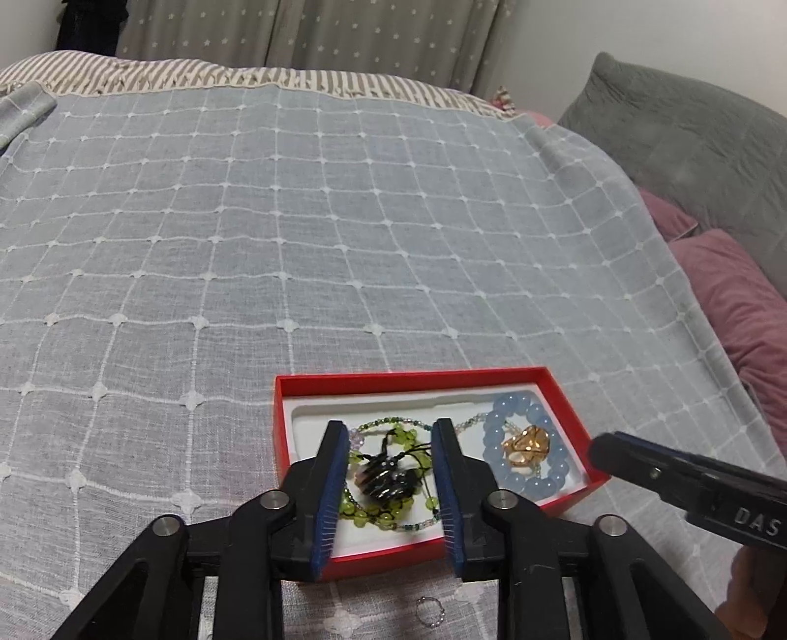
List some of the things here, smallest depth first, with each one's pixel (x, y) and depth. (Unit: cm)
red box: [305, 386]; 17.6 cm
blue beaded bracelet: [527, 403]; 22.4 cm
pink pillow: [672, 223]; 75.1 cm

